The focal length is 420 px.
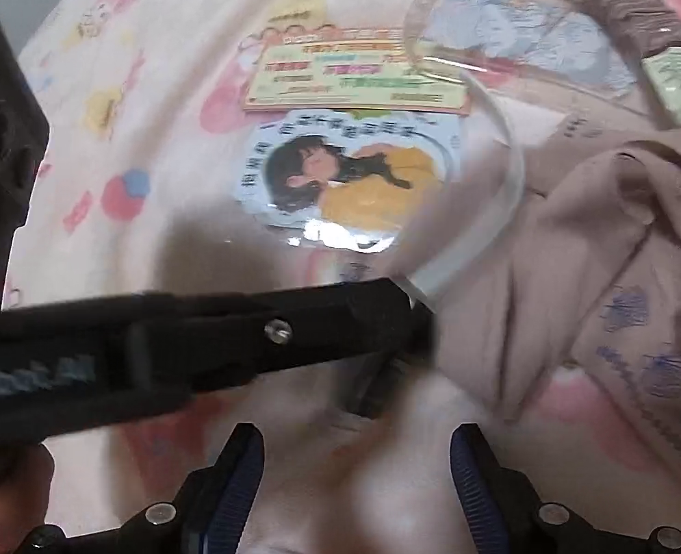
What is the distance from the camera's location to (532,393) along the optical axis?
0.330 ft

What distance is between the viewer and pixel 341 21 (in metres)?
0.156

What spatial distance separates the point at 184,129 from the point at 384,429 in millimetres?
151

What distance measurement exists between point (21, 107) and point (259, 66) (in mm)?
110

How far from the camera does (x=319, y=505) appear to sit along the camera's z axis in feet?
0.371

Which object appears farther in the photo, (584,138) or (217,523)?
(584,138)

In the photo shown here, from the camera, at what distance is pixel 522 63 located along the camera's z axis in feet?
0.410

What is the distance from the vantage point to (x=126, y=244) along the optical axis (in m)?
0.175

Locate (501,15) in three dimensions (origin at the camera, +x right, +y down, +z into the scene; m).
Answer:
(0.060, -0.102, 0.132)

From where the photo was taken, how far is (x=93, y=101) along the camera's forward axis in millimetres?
227

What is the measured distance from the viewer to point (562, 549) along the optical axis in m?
0.054

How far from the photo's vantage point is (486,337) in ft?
0.338

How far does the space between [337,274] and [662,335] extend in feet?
0.314

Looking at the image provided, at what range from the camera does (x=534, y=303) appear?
0.329 ft

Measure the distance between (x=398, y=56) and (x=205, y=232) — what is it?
99 mm

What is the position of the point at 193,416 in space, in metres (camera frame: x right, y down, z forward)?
(-0.054, 0.049, 0.140)

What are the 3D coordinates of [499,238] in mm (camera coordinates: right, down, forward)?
(43, -11, 110)

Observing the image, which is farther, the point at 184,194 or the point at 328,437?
the point at 184,194

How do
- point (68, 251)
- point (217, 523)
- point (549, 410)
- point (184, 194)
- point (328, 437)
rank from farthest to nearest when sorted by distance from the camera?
point (68, 251) > point (184, 194) > point (328, 437) > point (549, 410) > point (217, 523)

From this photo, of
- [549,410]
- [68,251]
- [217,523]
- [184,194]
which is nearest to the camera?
[217,523]

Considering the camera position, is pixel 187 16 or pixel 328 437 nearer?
pixel 328 437

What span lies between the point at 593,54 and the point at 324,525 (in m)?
0.182

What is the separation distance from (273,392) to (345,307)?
53 mm
